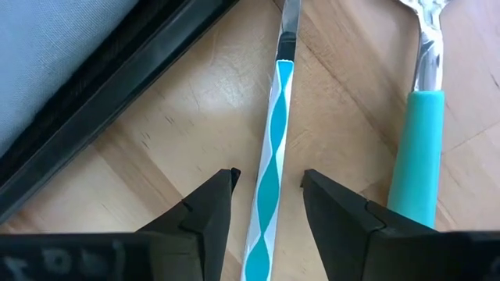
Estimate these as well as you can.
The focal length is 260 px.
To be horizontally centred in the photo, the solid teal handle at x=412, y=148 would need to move left.
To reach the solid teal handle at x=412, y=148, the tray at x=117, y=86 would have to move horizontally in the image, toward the right.
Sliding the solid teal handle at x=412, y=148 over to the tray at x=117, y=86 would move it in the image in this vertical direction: up.
